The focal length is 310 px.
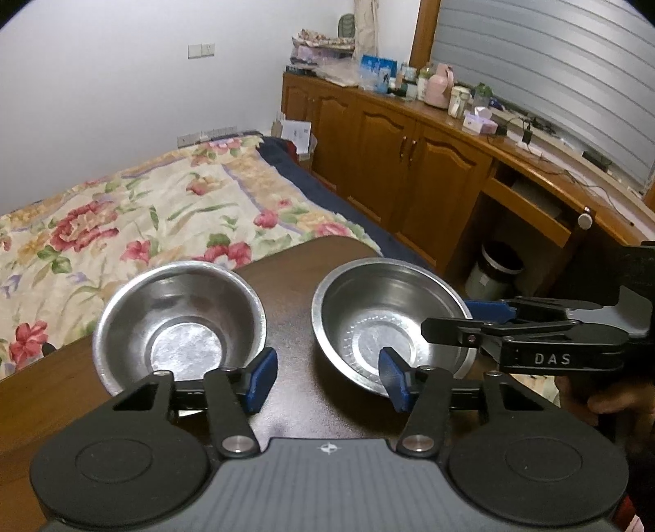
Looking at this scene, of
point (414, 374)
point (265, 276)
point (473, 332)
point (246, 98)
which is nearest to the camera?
point (414, 374)

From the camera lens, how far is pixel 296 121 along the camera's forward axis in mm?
1762

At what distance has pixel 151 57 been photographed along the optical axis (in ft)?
3.757

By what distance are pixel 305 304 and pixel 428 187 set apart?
46.20 inches

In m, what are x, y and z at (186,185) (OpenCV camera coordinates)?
(-0.500, -0.339, 0.922)

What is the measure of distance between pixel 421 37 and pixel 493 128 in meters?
0.779

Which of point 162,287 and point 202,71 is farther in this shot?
point 202,71

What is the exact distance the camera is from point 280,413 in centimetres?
20.4

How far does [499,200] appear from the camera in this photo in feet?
3.328

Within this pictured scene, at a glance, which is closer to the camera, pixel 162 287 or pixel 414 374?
pixel 414 374

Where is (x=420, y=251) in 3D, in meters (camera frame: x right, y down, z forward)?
(0.431, -0.161, 1.448)

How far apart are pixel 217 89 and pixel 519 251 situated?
6.641ft

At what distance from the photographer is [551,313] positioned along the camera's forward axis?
19.2 cm

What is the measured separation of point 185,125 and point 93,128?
0.622m

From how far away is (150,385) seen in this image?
0.274 feet

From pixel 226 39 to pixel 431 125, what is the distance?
138.4cm

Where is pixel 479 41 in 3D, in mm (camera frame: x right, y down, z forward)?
(777, -1278, 1077)

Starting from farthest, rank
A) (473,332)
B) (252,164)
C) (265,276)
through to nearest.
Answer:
(252,164)
(265,276)
(473,332)

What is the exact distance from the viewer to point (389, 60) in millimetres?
1403

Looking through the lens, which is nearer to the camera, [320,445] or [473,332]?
[320,445]

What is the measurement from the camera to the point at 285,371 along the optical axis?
0.750ft

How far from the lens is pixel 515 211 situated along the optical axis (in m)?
0.977

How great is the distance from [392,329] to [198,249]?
617 millimetres
